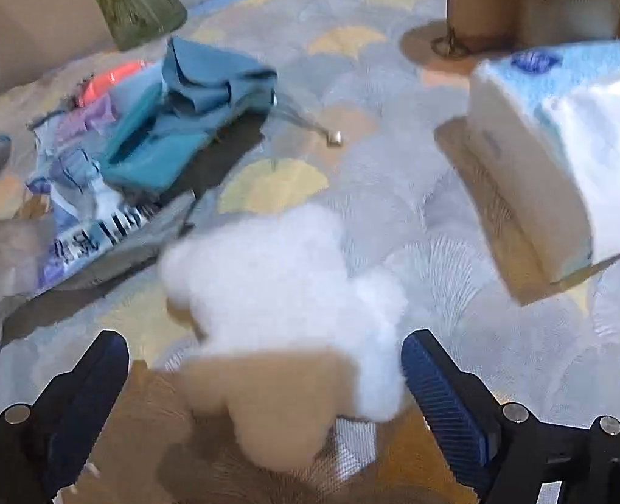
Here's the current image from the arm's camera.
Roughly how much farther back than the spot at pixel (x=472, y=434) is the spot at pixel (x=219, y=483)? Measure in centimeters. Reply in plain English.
5 centimeters behind.
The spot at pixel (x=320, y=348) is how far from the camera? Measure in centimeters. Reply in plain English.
Approximately 13 centimeters.
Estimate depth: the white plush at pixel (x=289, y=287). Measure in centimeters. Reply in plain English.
About 14 centimeters from the camera.
